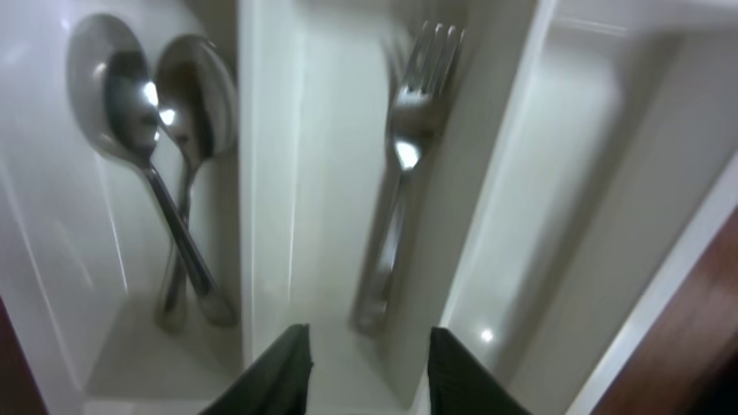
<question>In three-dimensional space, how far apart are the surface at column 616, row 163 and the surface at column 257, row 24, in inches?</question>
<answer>7.7 inches</answer>
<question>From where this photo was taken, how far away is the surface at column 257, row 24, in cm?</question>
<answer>13.3 centimetres</answer>
